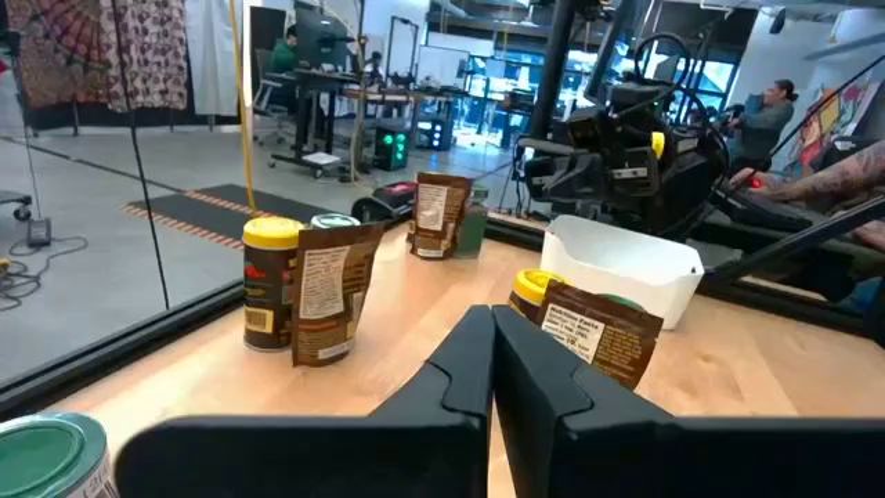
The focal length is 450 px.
how far do the fingers have to go forward to get to the brown packet at <336, 249>
Use a full sentence.
Answer:
Measured along the approach axis, the fingertips are short of the brown packet at <336, 249> by 0.235 metres.
Tell me the sideways offset of the yellow-lidded jar at <271, 233> relative to the end effector. Use a full sentence.
Answer:
Laterally, the yellow-lidded jar at <271, 233> lies away from the gripper tips by 0.148 metres left.
Is the yellow lid at <530, 285> leftward or rightward of the gripper? Use a full sentence.
Answer:
To line up with the yellow lid at <530, 285>, the gripper must shift right.
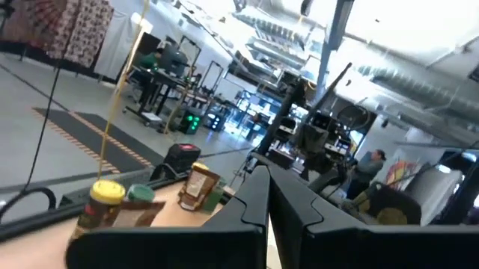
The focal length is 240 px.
how far do the fingers have to go forward to get to the yellow-lidded jar at <107, 190>
Use a full sentence.
Answer:
Measured along the approach axis, the fingertips are short of the yellow-lidded jar at <107, 190> by 0.225 metres.
Tell me the sideways offset of the green-lidded jar at <140, 193> relative to the end effector. Use a full sentence.
Answer:
Laterally, the green-lidded jar at <140, 193> lies away from the gripper tips by 0.184 metres left.
Is the yellow-lidded jar at <107, 190> leftward or rightward of the gripper? Use a full sentence.
Answer:
To line up with the yellow-lidded jar at <107, 190>, the gripper must shift left.
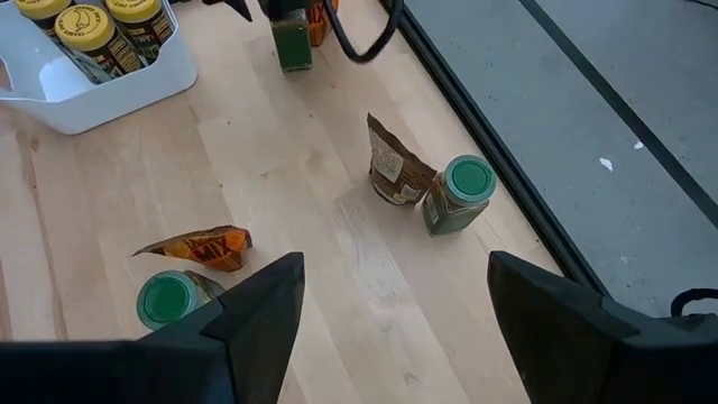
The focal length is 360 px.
how far do the fingers have to go forward to get to the yellow-lidded spice jar at <88, 33>
Use a full sentence.
Answer:
Measured along the approach axis, the fingertips are short of the yellow-lidded spice jar at <88, 33> by 0.292 metres.
Tell me the sideways offset of the yellow-lidded spice jar at <88, 33> relative to the end effector. Use a full sentence.
Answer:
Laterally, the yellow-lidded spice jar at <88, 33> lies away from the gripper tips by 0.278 metres left.
Is the brown packet at <402, 177> leftward or rightward of the gripper? Use a full sentence.
Answer:
To line up with the brown packet at <402, 177>, the gripper must shift right.
